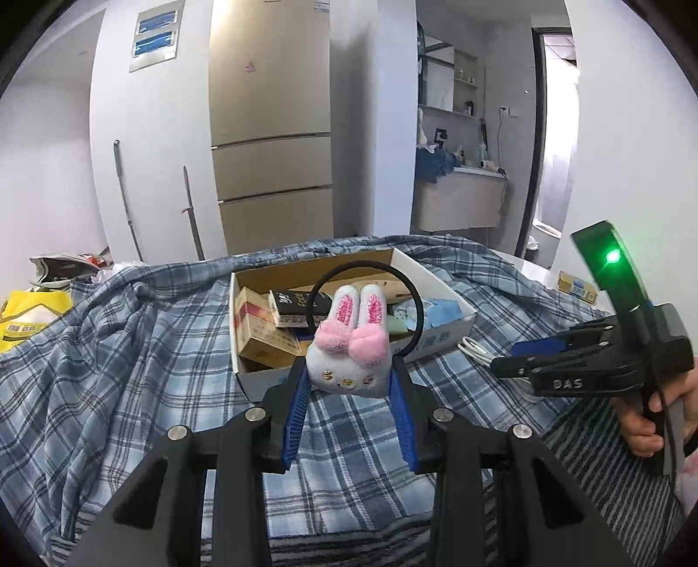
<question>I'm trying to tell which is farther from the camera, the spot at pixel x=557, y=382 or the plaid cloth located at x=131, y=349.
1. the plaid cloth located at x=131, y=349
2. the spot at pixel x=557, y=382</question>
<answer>1</answer>
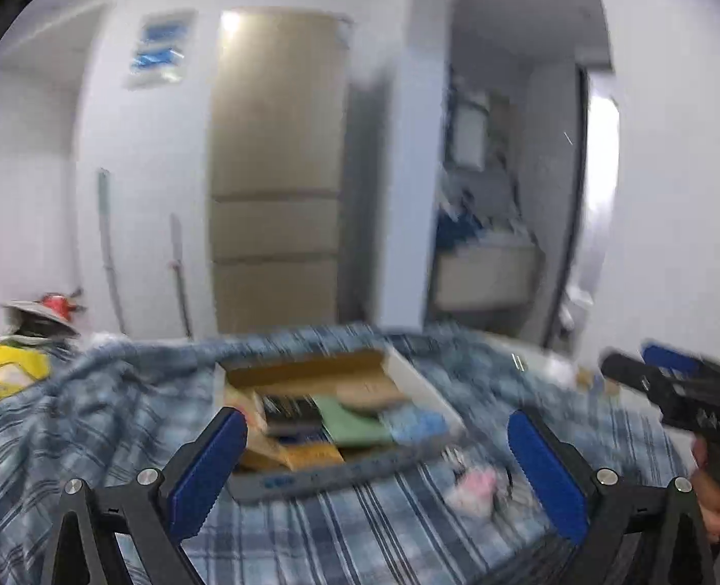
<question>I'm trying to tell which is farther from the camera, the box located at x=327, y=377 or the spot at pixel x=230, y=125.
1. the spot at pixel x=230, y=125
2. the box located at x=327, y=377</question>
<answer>1</answer>
